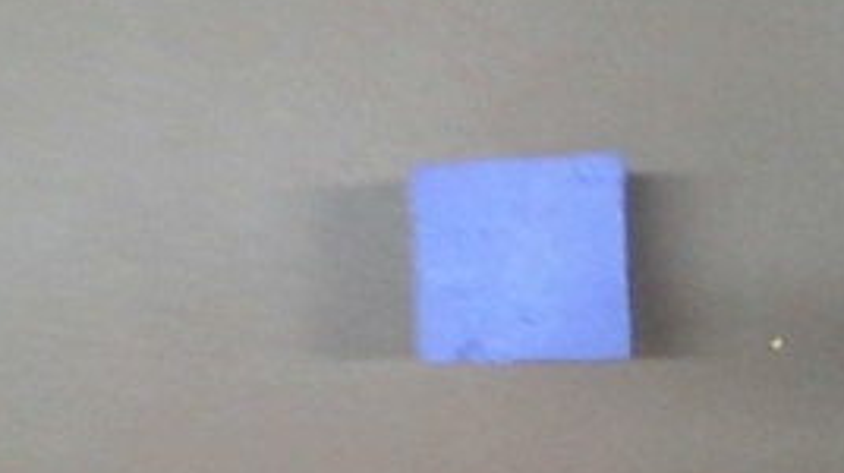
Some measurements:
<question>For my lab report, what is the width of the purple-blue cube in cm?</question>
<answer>approximately 6.0 cm</answer>
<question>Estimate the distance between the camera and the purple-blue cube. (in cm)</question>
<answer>approximately 35.5 cm</answer>
